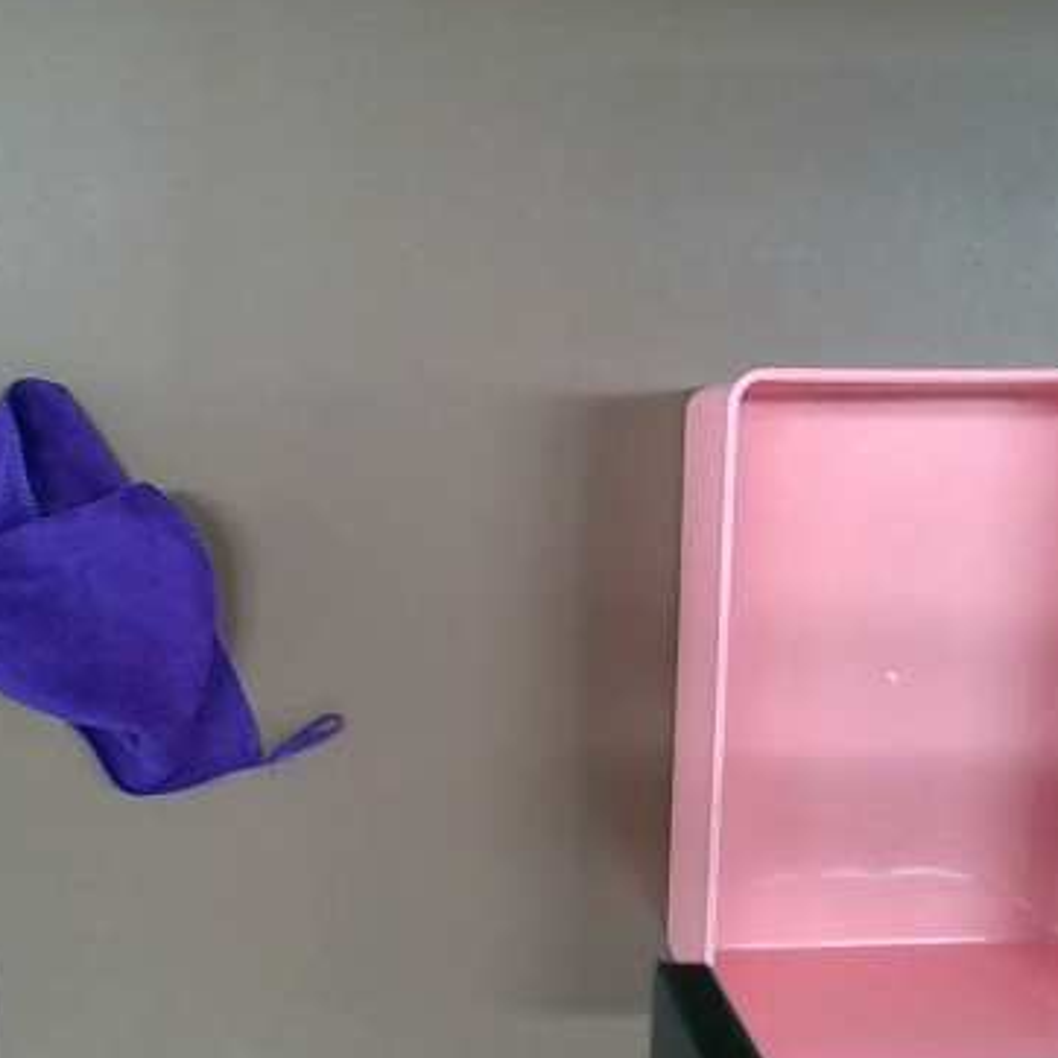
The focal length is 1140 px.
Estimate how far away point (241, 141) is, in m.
0.53
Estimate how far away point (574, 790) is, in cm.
59.5
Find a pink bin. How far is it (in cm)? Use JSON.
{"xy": [974, 591], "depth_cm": 57.8}
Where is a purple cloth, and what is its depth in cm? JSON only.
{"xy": [59, 577], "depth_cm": 53.0}
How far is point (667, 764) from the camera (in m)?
0.59
